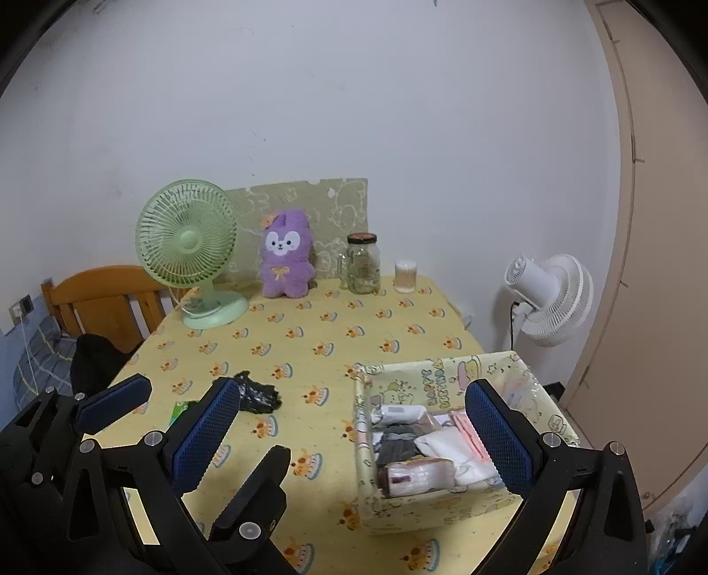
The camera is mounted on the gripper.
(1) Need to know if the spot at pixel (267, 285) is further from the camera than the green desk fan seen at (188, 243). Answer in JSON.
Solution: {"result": true}
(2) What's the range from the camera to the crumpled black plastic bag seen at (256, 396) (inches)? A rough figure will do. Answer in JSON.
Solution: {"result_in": 13}
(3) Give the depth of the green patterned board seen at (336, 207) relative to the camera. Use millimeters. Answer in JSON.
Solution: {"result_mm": 687}
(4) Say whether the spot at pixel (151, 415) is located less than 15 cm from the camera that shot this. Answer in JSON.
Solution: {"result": false}
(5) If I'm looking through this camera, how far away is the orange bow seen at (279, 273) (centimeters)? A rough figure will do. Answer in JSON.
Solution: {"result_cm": 64}
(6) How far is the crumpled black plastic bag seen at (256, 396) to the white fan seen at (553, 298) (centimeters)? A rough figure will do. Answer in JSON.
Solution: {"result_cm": 75}
